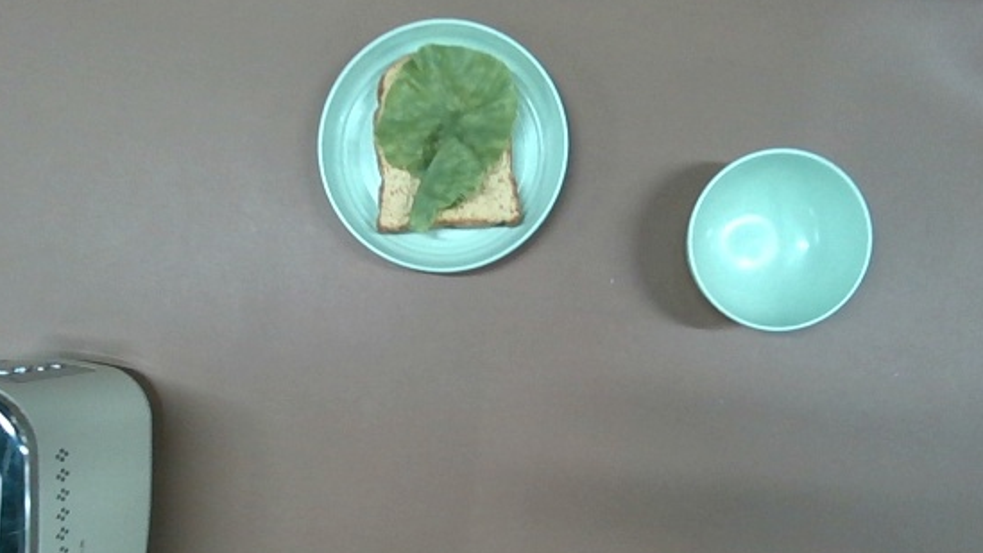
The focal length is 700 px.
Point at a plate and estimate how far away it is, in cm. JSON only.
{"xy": [350, 169], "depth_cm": 56.8}
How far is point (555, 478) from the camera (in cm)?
58.5
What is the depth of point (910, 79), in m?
0.553
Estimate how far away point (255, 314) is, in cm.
58.9
